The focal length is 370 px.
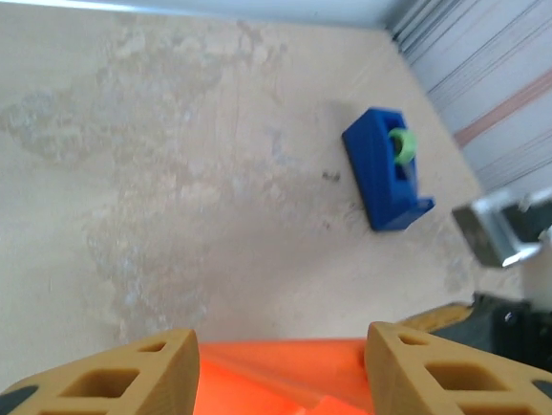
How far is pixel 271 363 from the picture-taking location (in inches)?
7.95

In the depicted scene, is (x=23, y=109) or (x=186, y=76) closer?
(x=23, y=109)

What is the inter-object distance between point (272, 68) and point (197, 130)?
17.4cm

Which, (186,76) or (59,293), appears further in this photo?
(186,76)

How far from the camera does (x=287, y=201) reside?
441 mm

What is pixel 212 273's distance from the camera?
36.2cm

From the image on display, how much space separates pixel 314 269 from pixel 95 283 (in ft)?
0.728

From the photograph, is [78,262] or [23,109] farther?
[23,109]

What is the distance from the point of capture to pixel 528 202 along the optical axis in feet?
0.636

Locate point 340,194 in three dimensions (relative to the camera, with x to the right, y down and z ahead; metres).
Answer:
(0.084, -0.017, 0.485)

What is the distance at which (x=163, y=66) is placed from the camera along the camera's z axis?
440 millimetres

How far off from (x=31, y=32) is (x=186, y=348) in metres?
0.432

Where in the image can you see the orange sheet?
[281, 383]

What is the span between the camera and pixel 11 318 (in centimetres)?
27.5

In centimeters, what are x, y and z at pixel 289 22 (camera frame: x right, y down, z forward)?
(2.2, -29.8, 59.6)

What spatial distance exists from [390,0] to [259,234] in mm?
641

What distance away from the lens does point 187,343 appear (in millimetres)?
85

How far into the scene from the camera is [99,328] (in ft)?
0.977
